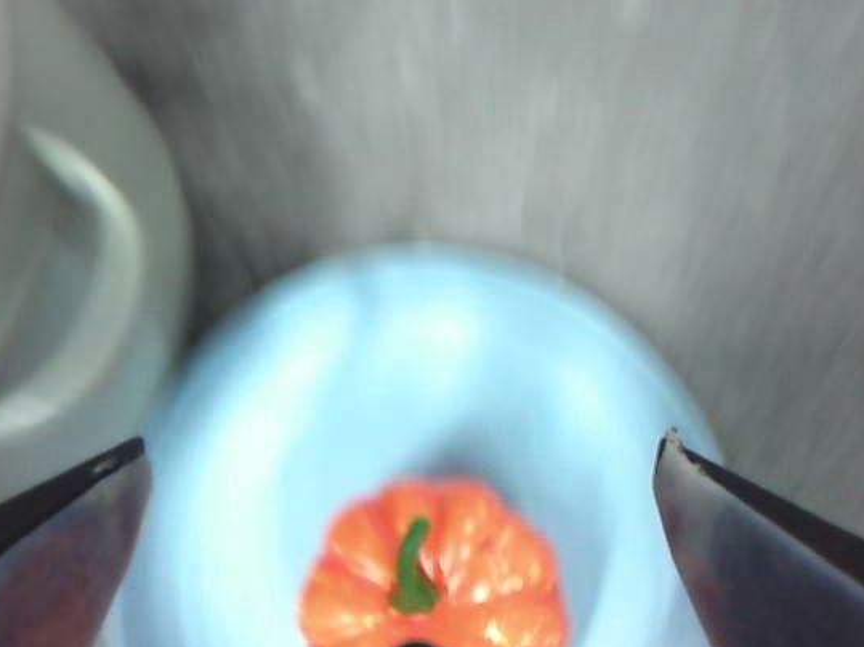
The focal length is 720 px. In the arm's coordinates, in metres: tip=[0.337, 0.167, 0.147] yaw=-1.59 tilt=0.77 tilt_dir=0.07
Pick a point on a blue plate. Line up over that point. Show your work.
Blue plate: at (363, 369)
Going straight down, the gripper lands at: (423, 514)
Offset right in the image ≈ -0.025 m
Offset up in the image ≈ 0.061 m
Image right, in the arm's axes = (cos(yaw), sin(yaw)) = (cos(-1.59), sin(-1.59)) = (-0.019, -1.000)
Image up, in the arm's axes = (-sin(yaw), cos(yaw)) = (1.000, -0.019)
Move = offset right × image right + offset up × image up = -0.025 × (-0.019, -1.000) + 0.061 × (1.000, -0.019) = (0.061, 0.024) m
New position = tip + move = (0.337, 0.167) + (0.061, 0.024) = (0.398, 0.191) m
Length of the move = √(0.061² + 0.024²) = 0.066 m
Already lined up (within 0.02 m)? 0.066 ≥ 0.02, so no
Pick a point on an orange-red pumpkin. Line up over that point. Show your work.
Orange-red pumpkin: at (432, 593)
Going straight down, the gripper lands at: (423, 514)
Offset right in the image ≈ 0.002 m
Offset up in the image ≈ -0.020 m
Image right, in the arm's axes = (cos(yaw), sin(yaw)) = (cos(-1.59), sin(-1.59)) = (-0.019, -1.000)
Image up, in the arm's axes = (-sin(yaw), cos(yaw)) = (1.000, -0.019)
Move = offset right × image right + offset up × image up = 0.002 × (-0.019, -1.000) + (-0.020) × (1.000, -0.019) = (-0.020, -0.002) m
New position = tip + move = (0.337, 0.167) + (-0.020, -0.002) = (0.317, 0.165) m
Length of the move = √((-0.020)² + (-0.002)²) = 0.02010 m
Already lined up (within 0.02 m)? 0.02010 ≥ 0.02, so no
